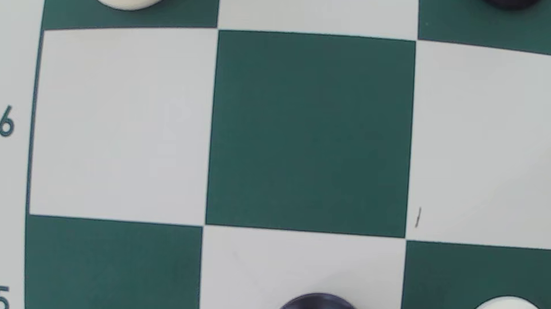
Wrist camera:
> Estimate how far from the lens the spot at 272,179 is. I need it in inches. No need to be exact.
I'd say 5 in.
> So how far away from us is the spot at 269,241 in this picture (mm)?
129 mm from the camera.
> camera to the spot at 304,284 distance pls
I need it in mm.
Its depth is about 128 mm.
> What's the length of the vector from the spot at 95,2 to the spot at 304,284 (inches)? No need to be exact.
Straight line: 3 in.
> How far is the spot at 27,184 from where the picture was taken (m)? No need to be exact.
I'd say 0.13 m.
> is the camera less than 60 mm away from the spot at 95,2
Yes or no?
no
